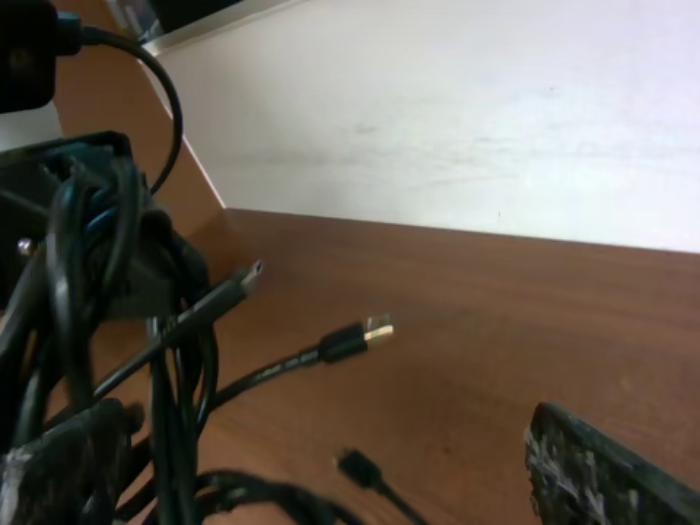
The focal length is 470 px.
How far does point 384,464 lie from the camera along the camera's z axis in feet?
1.49

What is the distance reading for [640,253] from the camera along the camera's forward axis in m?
0.56

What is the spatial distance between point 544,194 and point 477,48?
19.6 cm

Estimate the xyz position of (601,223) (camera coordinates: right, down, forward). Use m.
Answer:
(0.301, -0.046, 0.579)

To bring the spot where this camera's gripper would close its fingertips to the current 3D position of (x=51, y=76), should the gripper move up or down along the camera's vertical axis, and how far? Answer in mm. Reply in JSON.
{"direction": "up", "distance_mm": 105}

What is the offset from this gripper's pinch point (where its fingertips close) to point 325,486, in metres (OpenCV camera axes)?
(-0.019, 0.181, 0.359)

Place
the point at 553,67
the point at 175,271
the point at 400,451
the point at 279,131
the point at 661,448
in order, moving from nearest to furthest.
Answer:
the point at 175,271 < the point at 661,448 < the point at 400,451 < the point at 553,67 < the point at 279,131

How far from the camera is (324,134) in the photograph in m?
0.78

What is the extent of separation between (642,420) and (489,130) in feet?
1.17

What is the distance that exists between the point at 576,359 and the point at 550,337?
0.04 meters

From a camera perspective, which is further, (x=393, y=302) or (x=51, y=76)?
(x=393, y=302)

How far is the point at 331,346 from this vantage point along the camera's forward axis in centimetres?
19.2

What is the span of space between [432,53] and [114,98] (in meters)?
0.68

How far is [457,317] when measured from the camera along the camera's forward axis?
57.9 cm

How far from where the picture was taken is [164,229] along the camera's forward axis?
166mm

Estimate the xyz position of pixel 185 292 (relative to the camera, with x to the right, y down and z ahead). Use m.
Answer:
(-0.058, 0.011, 0.166)

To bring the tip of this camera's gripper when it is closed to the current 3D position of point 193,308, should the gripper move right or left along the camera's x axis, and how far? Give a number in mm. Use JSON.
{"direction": "left", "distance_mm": 49}

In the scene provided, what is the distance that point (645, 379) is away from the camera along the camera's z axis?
1.427 ft

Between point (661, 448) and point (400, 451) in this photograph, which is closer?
point (661, 448)

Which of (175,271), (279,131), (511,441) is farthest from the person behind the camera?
(279,131)

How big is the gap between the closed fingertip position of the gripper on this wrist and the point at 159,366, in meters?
0.09

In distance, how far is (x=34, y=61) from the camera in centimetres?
16.4

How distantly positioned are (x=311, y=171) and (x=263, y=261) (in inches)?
7.32

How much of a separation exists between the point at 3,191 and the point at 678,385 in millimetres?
502

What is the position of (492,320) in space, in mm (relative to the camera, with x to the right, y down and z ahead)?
(164, 67, 556)

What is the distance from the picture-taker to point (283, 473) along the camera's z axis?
18.89 inches
